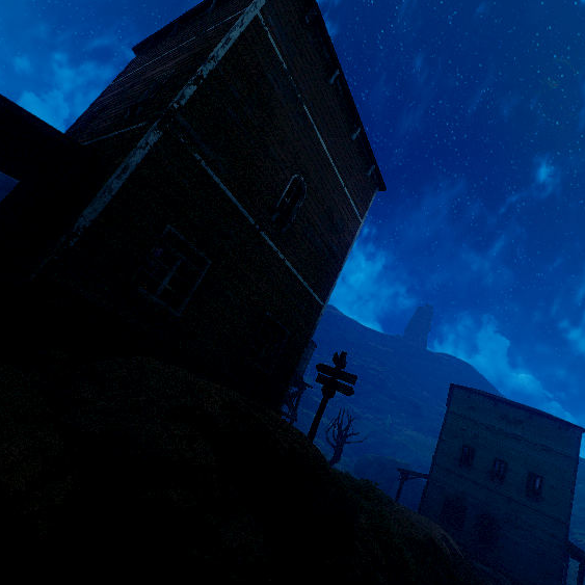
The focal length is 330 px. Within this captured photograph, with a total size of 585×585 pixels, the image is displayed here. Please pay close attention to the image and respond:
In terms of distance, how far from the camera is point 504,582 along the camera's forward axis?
61.3 ft

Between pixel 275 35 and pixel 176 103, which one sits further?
pixel 275 35

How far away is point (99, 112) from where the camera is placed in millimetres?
10629

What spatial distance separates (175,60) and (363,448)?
278 ft

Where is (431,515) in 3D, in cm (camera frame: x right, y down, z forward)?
(968, 1556, 2334)

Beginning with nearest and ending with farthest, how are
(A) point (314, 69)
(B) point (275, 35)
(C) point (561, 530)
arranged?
(B) point (275, 35)
(A) point (314, 69)
(C) point (561, 530)

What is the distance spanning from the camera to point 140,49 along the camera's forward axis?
13.4 metres

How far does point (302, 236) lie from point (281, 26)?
5.64 metres

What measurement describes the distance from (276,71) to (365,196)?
6177 millimetres

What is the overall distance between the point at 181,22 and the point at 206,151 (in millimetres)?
7645

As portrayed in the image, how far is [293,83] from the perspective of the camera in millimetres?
9394

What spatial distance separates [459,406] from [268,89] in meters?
26.1

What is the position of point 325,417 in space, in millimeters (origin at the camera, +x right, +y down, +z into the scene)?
(7959, 29889, 79681)

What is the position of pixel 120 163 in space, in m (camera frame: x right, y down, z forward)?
(-3.38, -2.52, 6.47)

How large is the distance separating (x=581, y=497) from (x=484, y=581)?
7291cm

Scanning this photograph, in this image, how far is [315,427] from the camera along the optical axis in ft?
31.0

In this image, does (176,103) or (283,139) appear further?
(283,139)

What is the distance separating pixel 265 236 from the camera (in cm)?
942

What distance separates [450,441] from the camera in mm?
25063

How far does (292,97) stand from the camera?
9.46 m

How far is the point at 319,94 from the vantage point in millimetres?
10373

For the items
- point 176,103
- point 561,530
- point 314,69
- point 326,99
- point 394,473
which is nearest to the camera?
point 176,103
